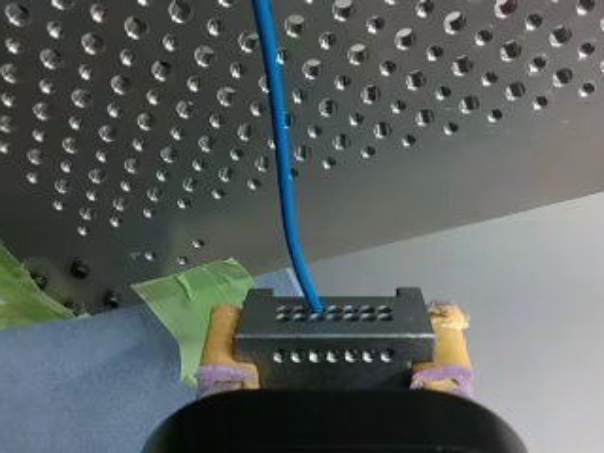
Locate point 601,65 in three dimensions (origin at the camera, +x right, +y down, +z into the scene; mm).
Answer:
(129, -69, 242)

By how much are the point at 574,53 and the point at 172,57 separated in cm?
16.8

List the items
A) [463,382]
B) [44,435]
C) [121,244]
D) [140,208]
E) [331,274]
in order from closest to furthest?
[463,382], [140,208], [121,244], [331,274], [44,435]

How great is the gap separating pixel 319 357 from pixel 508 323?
0.319 m

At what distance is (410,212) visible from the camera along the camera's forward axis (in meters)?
0.303

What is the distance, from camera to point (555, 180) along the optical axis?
0.286 m

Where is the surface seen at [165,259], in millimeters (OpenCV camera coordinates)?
(-79, 19, 332)

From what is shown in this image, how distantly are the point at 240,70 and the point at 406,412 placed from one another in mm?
193

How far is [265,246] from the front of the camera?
32.3 cm

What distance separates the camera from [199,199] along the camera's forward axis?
11.72 inches

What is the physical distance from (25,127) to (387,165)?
16.9 cm

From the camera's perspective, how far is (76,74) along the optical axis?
0.248m

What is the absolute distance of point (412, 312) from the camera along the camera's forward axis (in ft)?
0.387

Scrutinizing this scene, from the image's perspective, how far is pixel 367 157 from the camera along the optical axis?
0.910ft

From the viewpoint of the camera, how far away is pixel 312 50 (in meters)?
0.237

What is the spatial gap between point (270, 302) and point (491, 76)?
6.86 inches

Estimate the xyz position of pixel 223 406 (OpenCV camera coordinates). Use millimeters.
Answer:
(-12, 27, 86)

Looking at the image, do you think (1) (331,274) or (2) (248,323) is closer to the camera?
(2) (248,323)

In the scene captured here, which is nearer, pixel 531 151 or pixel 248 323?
pixel 248 323

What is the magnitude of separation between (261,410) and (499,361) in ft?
1.273

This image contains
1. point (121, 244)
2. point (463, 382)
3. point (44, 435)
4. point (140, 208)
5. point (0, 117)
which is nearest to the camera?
point (463, 382)

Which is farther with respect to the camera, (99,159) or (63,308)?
(63,308)

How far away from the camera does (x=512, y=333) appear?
0.404 meters
